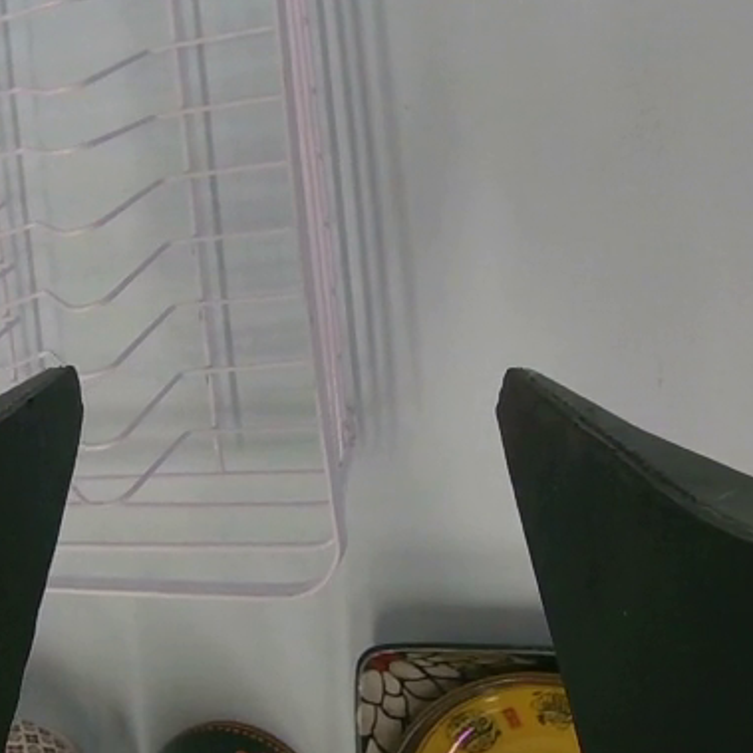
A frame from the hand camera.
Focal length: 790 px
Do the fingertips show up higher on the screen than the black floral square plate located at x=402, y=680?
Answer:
Yes.
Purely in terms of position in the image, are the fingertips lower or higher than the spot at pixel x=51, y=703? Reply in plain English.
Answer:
The fingertips are higher in the image.
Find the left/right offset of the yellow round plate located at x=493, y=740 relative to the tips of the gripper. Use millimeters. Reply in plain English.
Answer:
With respect to the gripper tips, the lateral displacement of the yellow round plate located at x=493, y=740 is 91 millimeters right.
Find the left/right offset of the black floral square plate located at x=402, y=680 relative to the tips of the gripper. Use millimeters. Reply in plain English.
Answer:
With respect to the gripper tips, the lateral displacement of the black floral square plate located at x=402, y=680 is 51 millimeters right.
